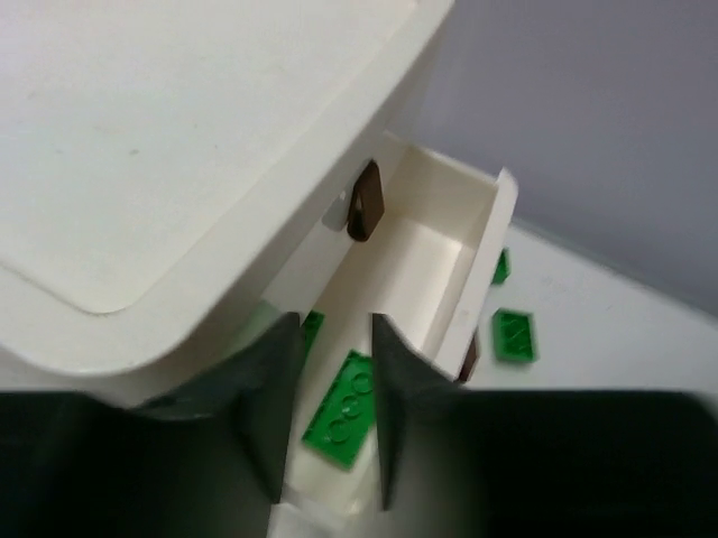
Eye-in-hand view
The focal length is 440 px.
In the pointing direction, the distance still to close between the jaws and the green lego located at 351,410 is 1.9 centimetres.
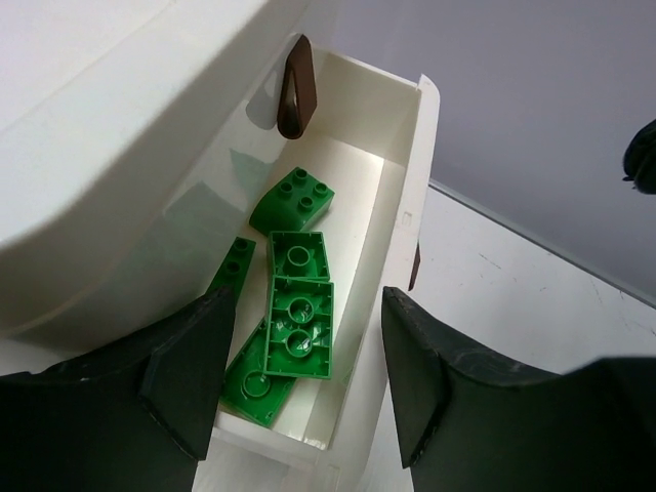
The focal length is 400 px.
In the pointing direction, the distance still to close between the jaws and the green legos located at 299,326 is 1.5 centimetres.
